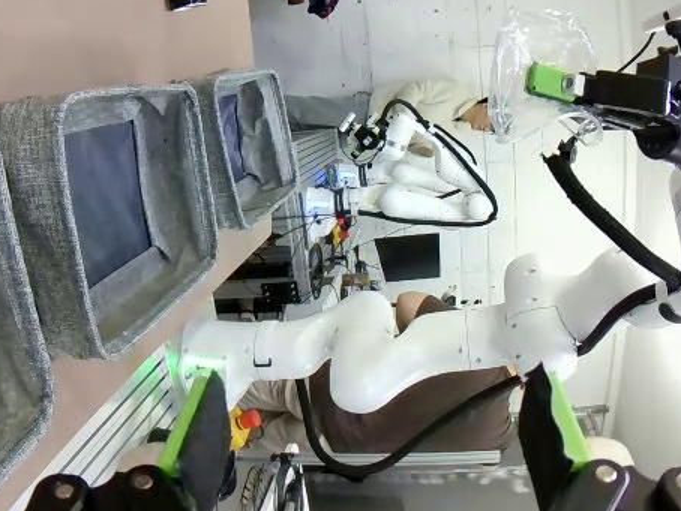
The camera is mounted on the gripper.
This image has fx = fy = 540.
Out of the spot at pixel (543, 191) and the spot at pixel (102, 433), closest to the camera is the spot at pixel (102, 433).
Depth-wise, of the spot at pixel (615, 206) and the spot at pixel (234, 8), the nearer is the spot at pixel (234, 8).
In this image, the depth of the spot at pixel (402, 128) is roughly 199 cm.
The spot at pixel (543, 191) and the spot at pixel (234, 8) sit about 298 cm from each other.
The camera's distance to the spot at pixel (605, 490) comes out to 9 cm.
